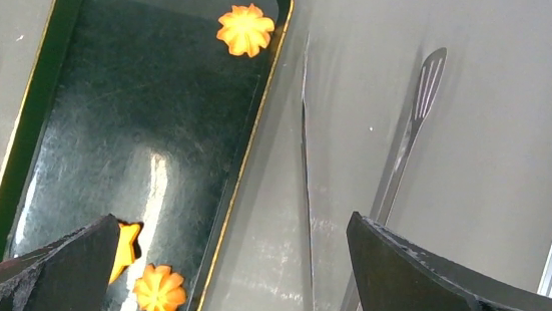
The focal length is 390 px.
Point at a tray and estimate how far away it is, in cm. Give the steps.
Location: (140, 111)
Edges: (23, 100), (244, 169)
Size in the image = sqrt((244 - 23)^2 + (169 - 100)^2) = 232 px
True size: about 18.2 cm
Distance from the camera = focal length * true size / size in the image = 390 * 18.2 / 232 = 30.6 cm
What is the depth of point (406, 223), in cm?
32.3
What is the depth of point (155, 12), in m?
0.324
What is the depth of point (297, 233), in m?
0.324
